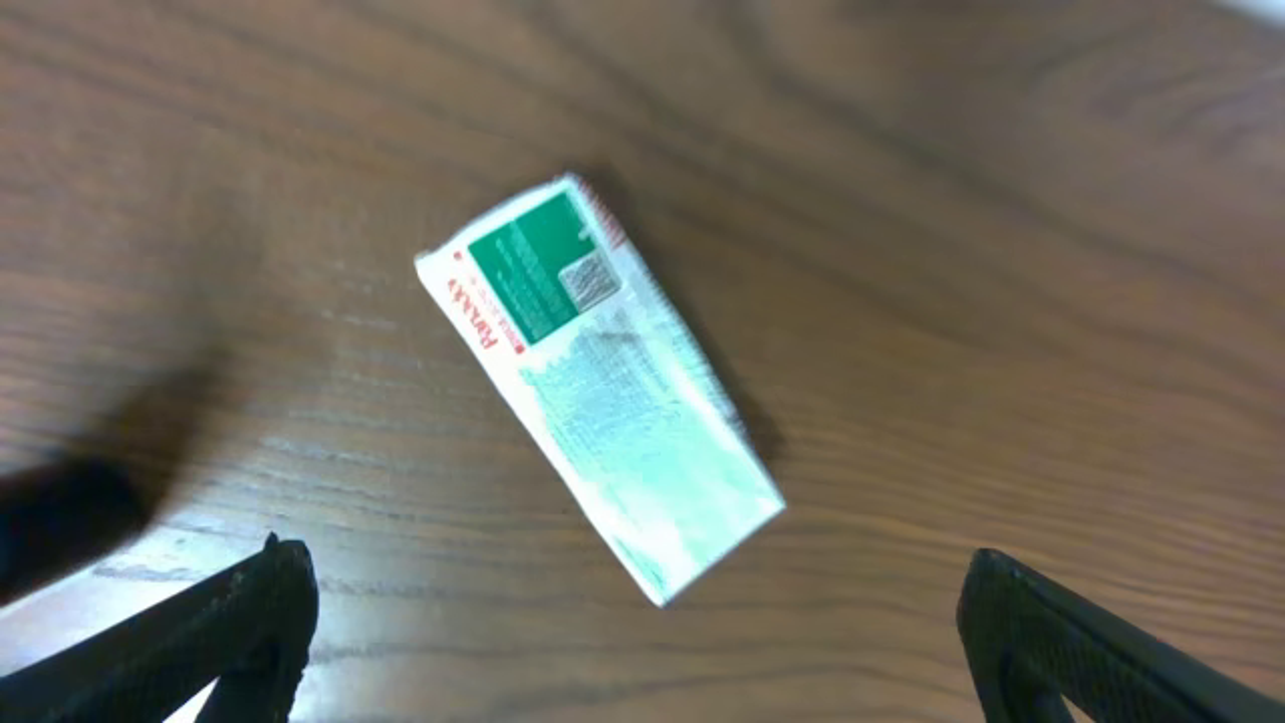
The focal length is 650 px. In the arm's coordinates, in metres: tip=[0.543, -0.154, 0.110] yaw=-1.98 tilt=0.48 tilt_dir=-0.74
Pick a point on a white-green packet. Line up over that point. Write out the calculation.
White-green packet: at (537, 280)
Going straight down, the gripper lands at: (583, 487)
Offset right in the image: about -0.014 m
Offset up in the image: about 0.059 m
Image right, in the arm's axes = (cos(yaw), sin(yaw)) = (cos(-1.98), sin(-1.98)) = (-0.398, -0.917)
Image up, in the arm's axes = (-sin(yaw), cos(yaw)) = (0.917, -0.398)
Move = offset right * image right + offset up * image up = -0.014 * (-0.398, -0.917) + 0.059 * (0.917, -0.398) = (0.060, -0.011) m
Goal = tip + move = (0.543, -0.154) + (0.060, -0.011) = (0.603, -0.165) m
Length of the move = sqrt(0.060^2 + (-0.011)^2) = 0.061 m
Already lined up (within 0.02 m)? 0.061 >= 0.02, so no
